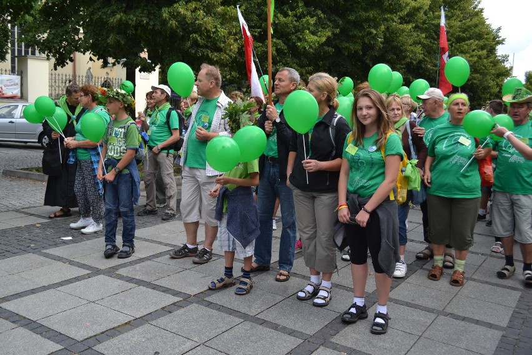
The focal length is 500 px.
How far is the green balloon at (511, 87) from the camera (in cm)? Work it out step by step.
Edges: (501, 94), (521, 81)
Physical size ≈ 27.8 cm
Size in pixels = √((521 - 501)² + (94 - 81)²) = 24 px
Depth = focal length · physical size / size in pixels = 500 · 27.8 / 24 = 579.2 cm
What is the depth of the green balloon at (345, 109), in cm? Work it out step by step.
Edges: (351, 97), (350, 126)
Physical size ≈ 32.8 cm
Size in pixels = √((351 - 350)² + (126 - 97)²) = 29 px
Depth = focal length · physical size / size in pixels = 500 · 32.8 / 29 = 565.5 cm
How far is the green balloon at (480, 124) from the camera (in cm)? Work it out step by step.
Edges: (462, 124), (495, 124)
Physical size ≈ 31.8 cm
Size in pixels = 495 - 462 = 33 px
Depth = focal length · physical size / size in pixels = 500 · 31.8 / 33 = 481.8 cm
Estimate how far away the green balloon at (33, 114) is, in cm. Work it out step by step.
Edges: (26, 105), (41, 123)
Physical size ≈ 32.7 cm
Size in pixels = √((41 - 26)² + (123 - 105)²) = 23 px
Depth = focal length · physical size / size in pixels = 500 · 32.7 / 23 = 710.9 cm
